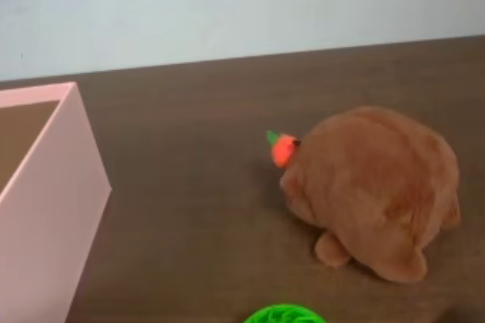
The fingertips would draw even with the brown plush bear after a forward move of 0.169 meters.
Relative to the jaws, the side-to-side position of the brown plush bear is 0.077 meters to the right.
